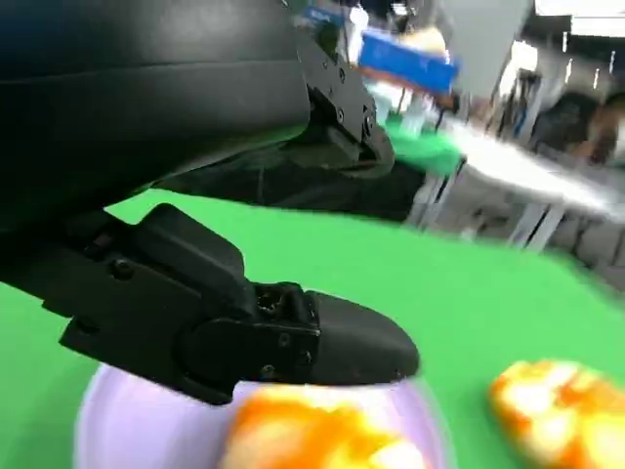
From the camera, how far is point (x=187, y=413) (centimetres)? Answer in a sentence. The depth of point (x=187, y=413) is 21.9 centimetres.
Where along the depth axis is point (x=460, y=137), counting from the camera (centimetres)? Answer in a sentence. The z-distance from the camera to point (x=460, y=137) is 143.6 centimetres.
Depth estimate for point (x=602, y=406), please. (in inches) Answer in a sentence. Measured from the camera, point (x=602, y=406) is 10.5 inches away.
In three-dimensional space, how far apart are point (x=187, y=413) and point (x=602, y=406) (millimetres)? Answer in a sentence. As the crow flies, point (x=187, y=413) to point (x=602, y=406) is 279 millimetres.
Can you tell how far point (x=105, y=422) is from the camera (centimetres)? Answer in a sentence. The distance between the lens and point (x=105, y=422) is 19.4 centimetres.
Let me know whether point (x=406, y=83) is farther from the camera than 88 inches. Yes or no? No
